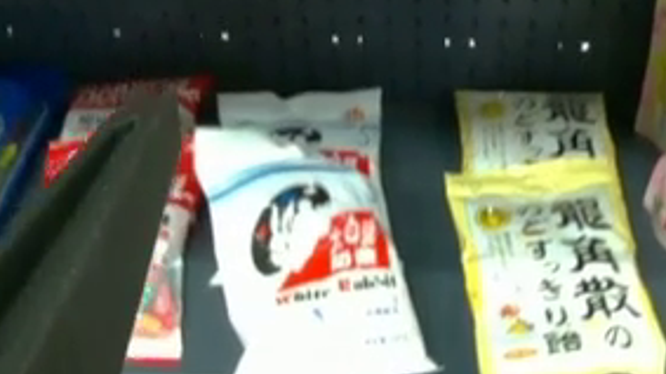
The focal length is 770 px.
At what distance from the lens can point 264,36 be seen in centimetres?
62.9

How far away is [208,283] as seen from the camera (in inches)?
21.41

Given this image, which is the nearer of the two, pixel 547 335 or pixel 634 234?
pixel 547 335

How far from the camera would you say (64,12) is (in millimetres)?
639

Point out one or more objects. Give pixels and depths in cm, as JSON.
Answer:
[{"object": "yellow bag", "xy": [544, 271], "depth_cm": 50.7}, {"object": "white bag", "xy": [297, 259], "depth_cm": 50.8}]

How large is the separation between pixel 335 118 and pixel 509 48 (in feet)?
0.490

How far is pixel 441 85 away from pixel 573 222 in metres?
0.174

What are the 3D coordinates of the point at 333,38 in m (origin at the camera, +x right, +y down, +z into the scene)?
(0.001, -0.117, 0.621)

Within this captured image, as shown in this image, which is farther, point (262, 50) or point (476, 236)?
point (262, 50)

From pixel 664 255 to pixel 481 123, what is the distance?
16.9 centimetres

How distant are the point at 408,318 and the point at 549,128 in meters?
0.201

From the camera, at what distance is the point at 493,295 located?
1.646 ft

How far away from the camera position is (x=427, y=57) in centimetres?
62.2

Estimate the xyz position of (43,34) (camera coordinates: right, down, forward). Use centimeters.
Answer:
(-23.2, -12.4, 65.8)

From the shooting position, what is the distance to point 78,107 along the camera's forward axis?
65.4 cm

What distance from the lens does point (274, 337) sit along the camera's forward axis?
481mm

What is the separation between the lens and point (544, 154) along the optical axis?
575mm

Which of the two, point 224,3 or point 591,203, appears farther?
point 224,3
